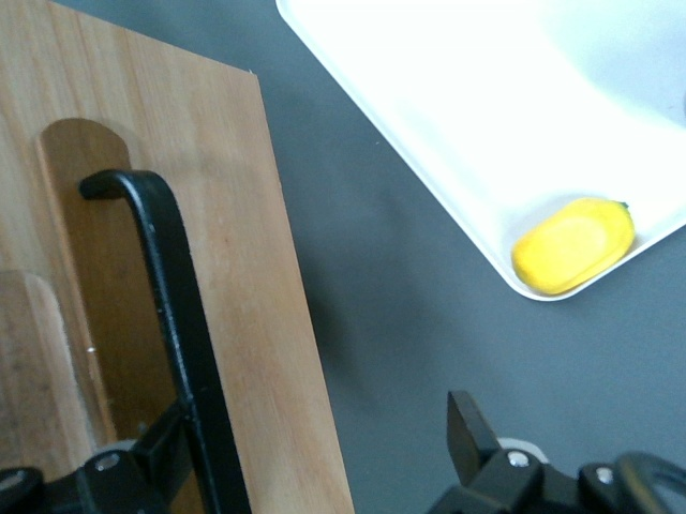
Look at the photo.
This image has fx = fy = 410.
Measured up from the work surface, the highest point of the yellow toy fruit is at 1.6 inches.
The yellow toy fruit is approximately 1.9 inches in width.
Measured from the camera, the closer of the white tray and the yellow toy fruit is the yellow toy fruit.
